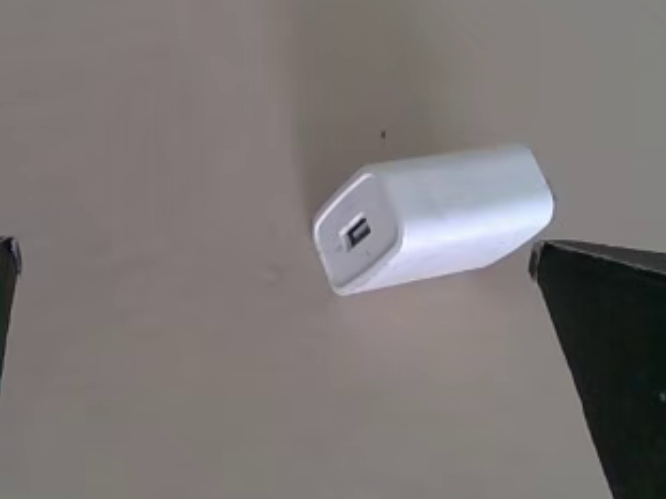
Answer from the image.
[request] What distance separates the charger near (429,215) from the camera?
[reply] 196 mm
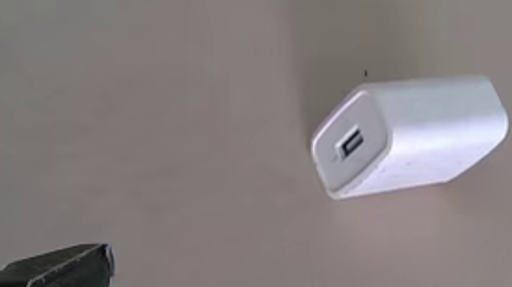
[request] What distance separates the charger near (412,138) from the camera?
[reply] 207 mm
